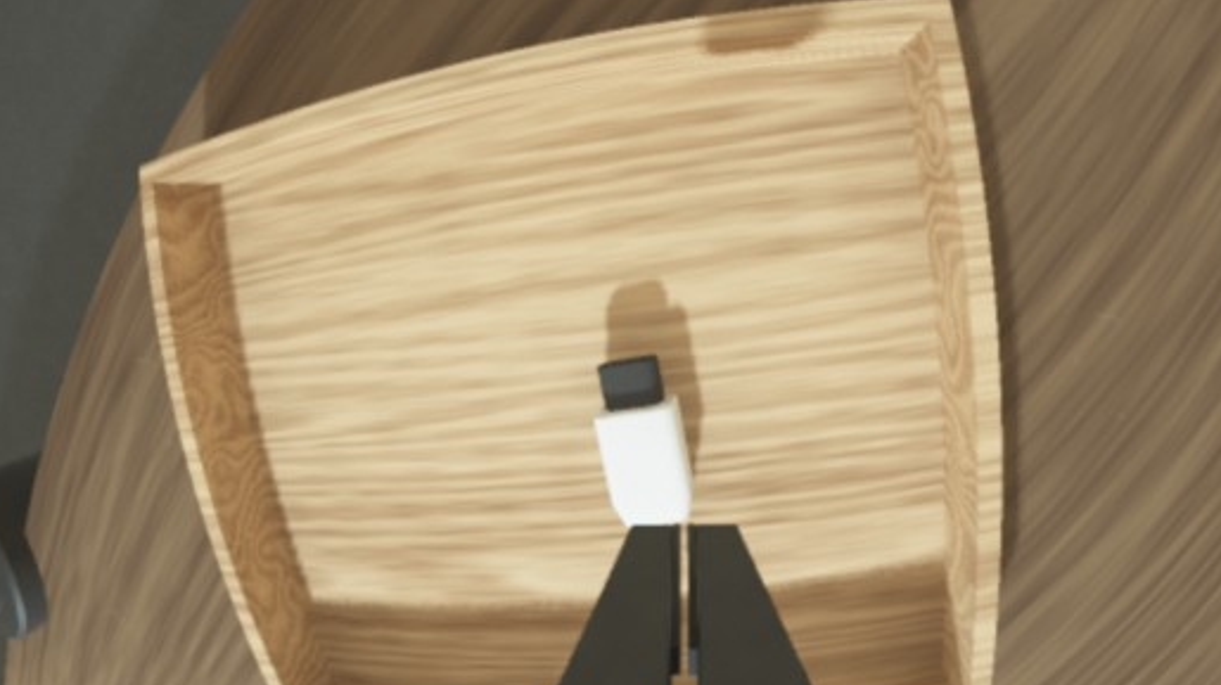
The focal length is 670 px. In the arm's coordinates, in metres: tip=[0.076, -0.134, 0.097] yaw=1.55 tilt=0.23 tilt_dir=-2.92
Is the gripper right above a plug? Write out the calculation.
Plug: at (643, 444)
Where the gripper would land: (698, 425)
Offset right in the image ≈ -0.013 m
Offset up in the image ≈ -0.001 m
Image right, in the arm's axes = (cos(yaw), sin(yaw)) = (cos(1.55), sin(1.55)) = (0.021, 1.000)
Image up, in the arm's axes = (-sin(yaw), cos(yaw)) = (-1.000, 0.021)
Move = offset right × image right + offset up × image up = -0.013 × (0.021, 1.000) + (-0.001) × (-1.000, 0.021) = (0.001, -0.013) m
New position = tip + move = (0.076, -0.134) + (0.001, -0.013) = (0.077, -0.147) m
Length of the move = √(0.001² + (-0.013)²) = 0.013 m
Lined up (within 0.02 m)? 0.013 < 0.02, so yes
